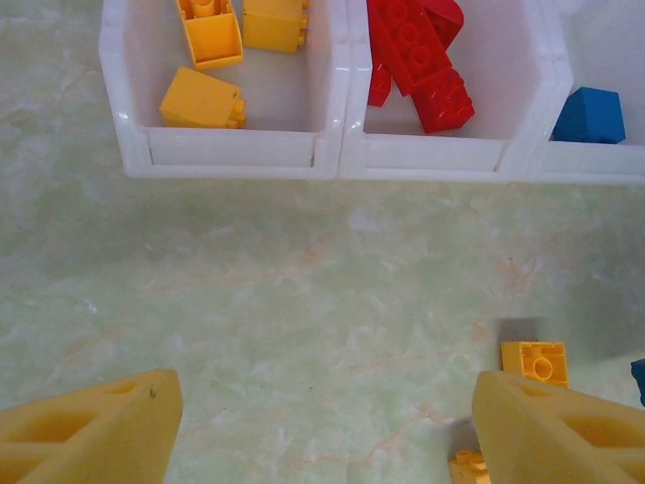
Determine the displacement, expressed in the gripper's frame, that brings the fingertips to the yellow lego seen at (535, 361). It's 12.8cm right, 11.0cm down and 10.9cm forward in the gripper's frame.
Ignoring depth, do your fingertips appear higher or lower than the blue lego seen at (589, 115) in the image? In the image, the fingertips appear lower than the blue lego seen at (589, 115).
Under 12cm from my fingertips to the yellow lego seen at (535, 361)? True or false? False
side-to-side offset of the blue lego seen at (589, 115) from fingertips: Best guess: 18.6cm right.
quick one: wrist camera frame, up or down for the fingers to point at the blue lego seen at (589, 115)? The gripper should go up.
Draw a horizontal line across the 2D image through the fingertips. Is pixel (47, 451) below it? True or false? True.
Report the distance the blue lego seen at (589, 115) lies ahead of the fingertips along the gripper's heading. Estimated 22.6cm.
